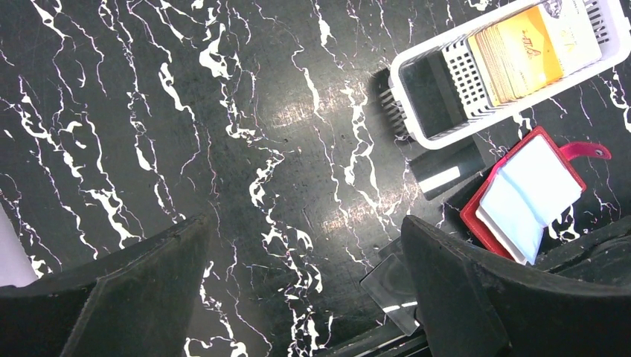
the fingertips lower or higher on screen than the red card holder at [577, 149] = Lower.
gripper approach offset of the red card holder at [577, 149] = 19.6cm.
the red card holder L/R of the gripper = Right.
